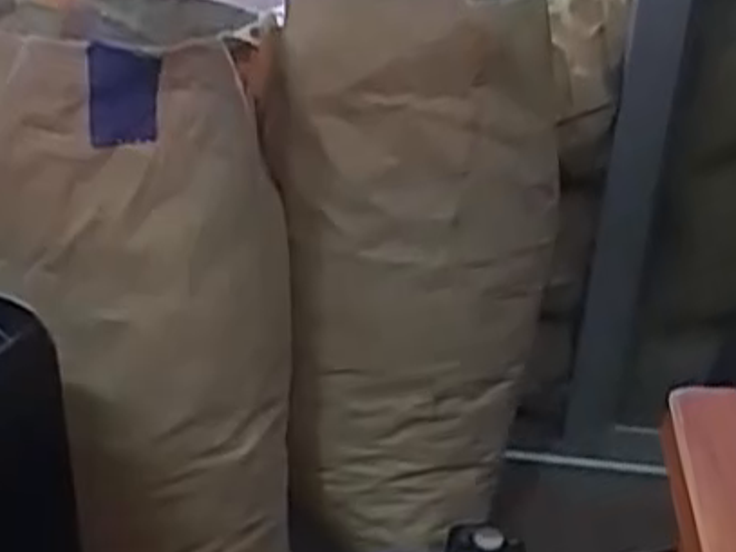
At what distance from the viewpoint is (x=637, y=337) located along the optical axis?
4.531 ft

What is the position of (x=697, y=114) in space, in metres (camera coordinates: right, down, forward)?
(0.355, -0.174, 1.213)

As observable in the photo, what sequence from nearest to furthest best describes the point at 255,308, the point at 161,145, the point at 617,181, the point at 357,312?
the point at 161,145
the point at 255,308
the point at 357,312
the point at 617,181

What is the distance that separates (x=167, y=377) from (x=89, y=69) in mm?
263

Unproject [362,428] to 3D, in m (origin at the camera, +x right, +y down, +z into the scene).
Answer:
(-0.006, 0.157, 1.163)

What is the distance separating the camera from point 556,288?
1331 millimetres

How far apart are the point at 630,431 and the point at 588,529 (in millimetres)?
201

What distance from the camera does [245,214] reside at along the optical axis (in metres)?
0.896

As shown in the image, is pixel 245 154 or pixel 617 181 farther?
pixel 617 181

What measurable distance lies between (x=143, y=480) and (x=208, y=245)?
0.779 feet

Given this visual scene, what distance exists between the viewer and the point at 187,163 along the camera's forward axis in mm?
859

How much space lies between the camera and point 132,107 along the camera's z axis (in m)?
0.850

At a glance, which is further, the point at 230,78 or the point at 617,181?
the point at 617,181

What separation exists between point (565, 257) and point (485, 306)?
20.9 cm

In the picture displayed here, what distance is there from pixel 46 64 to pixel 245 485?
1.494ft

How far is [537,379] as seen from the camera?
139.3cm

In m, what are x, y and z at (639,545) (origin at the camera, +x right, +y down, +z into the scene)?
(0.304, 0.302, 1.259)

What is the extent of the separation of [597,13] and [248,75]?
0.375 m

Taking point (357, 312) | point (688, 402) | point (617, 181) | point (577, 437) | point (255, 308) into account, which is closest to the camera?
point (688, 402)

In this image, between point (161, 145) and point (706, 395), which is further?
point (161, 145)

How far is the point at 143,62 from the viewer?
0.830m

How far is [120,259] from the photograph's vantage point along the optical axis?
0.880 meters

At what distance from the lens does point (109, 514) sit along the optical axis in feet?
3.302
